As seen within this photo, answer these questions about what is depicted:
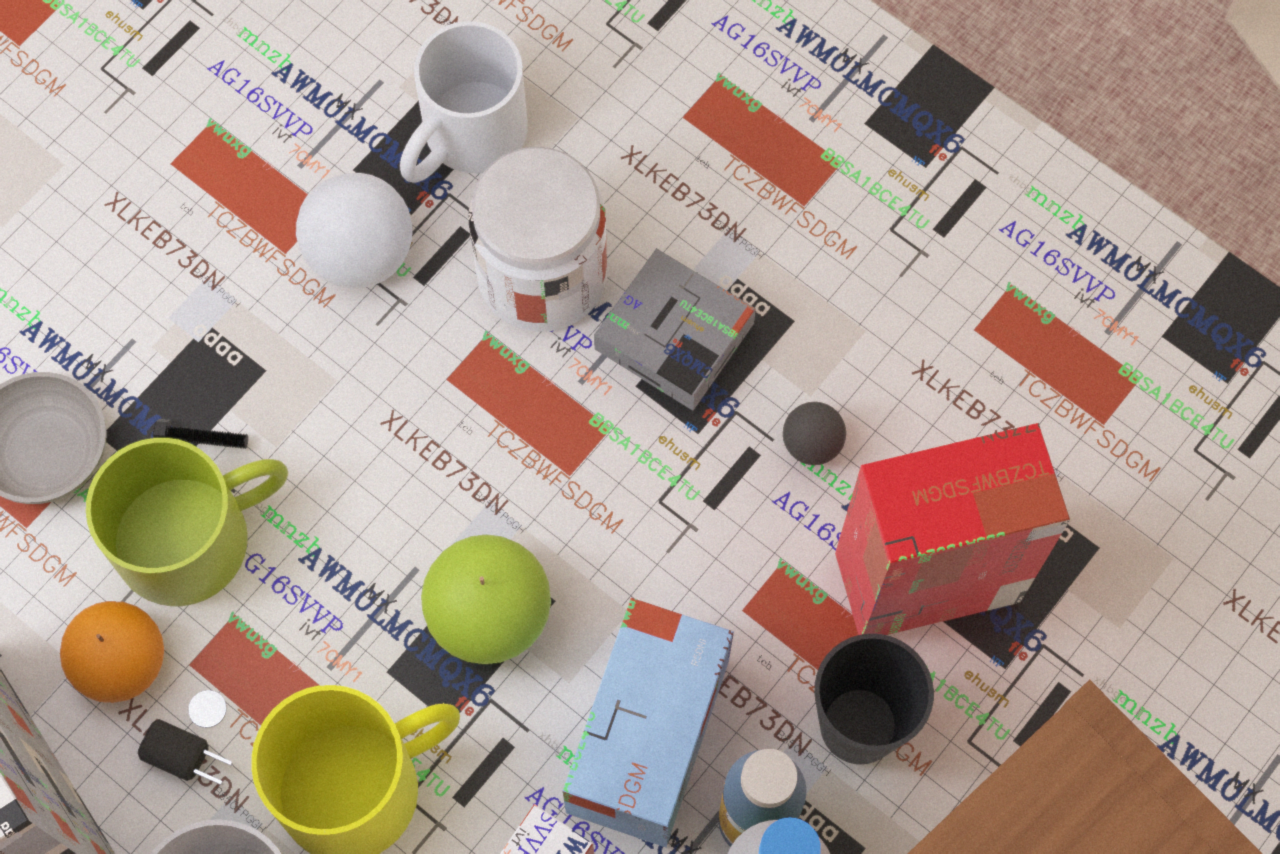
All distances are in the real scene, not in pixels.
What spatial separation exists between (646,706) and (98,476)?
1.161ft

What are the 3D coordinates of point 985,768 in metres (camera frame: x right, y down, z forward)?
(0.208, 0.206, 1.396)

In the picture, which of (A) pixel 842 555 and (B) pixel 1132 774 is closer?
(B) pixel 1132 774

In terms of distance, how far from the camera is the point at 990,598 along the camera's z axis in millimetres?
1399

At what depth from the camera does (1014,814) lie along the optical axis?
2.623 feet

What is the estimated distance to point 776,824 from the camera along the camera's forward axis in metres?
1.15

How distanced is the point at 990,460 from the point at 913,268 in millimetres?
259

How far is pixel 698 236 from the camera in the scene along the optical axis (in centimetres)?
151.2

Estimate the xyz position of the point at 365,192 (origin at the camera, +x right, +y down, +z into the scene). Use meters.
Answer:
(-0.171, -0.146, 1.445)

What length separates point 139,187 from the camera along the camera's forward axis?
1.52 metres

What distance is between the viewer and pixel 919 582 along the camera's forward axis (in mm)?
1316

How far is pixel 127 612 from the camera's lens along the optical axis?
4.517 ft

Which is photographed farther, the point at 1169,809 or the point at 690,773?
the point at 690,773

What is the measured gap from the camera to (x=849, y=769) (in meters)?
1.40

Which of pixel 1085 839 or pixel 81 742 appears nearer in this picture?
pixel 1085 839

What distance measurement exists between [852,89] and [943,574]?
39.0cm

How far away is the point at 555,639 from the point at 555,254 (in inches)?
9.31
